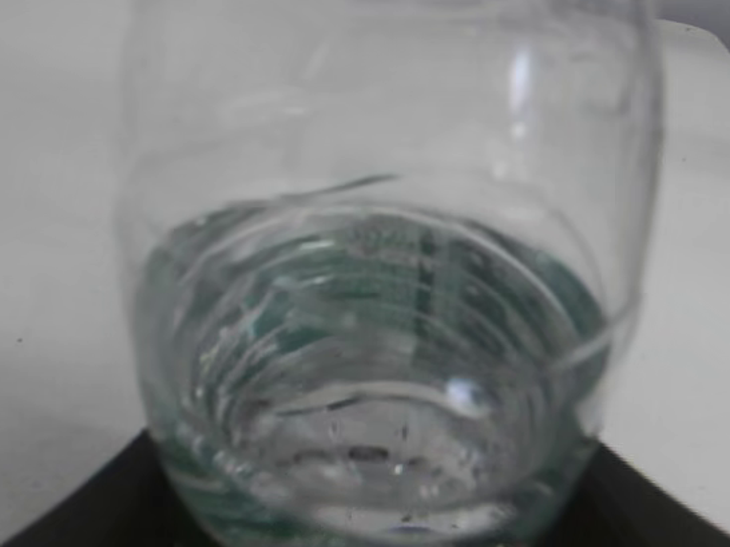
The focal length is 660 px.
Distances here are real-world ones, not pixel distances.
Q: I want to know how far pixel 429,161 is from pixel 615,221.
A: 8.4 centimeters.
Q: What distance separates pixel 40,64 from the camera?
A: 31.8 centimeters.
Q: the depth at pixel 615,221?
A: 28.0 centimeters.
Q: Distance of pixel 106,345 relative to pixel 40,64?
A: 19.4 centimeters.
